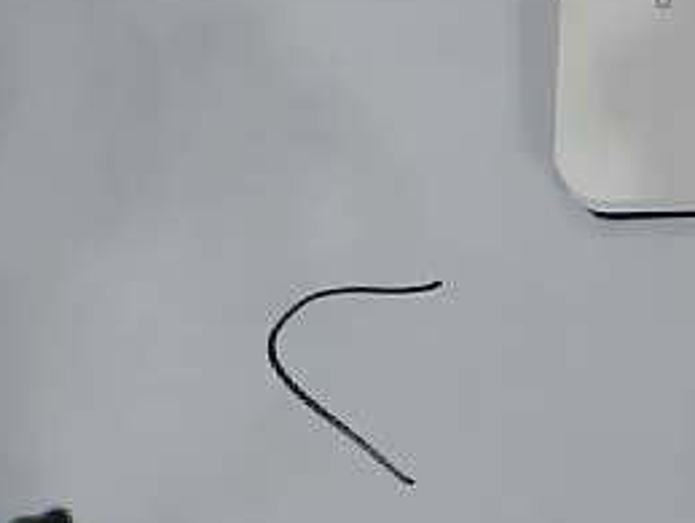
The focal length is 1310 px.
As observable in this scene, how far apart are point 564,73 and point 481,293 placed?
6.8 centimetres

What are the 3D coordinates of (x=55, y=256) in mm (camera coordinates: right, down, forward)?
(-93, -1, 425)

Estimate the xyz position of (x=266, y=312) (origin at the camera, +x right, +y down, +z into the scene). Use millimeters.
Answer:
(-24, 16, 400)

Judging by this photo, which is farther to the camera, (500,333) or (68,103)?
(68,103)

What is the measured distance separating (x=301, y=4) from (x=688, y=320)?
16.6cm

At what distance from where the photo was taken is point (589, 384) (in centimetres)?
36.6

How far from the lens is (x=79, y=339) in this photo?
1.353ft

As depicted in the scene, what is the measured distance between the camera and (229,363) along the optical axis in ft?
1.30

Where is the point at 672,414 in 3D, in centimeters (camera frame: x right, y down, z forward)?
(8.9, 4.2, 35.6)

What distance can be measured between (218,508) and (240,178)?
105 millimetres

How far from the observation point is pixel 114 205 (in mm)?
427

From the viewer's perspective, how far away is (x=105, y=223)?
42.5 cm

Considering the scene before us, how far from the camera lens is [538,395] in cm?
36.9

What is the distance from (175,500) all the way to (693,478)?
5.84 inches

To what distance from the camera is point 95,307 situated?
1.361 feet

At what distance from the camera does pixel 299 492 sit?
37.7cm

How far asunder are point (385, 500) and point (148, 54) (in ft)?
0.57

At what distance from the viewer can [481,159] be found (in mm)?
400

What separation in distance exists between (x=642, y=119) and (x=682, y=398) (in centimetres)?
7.8
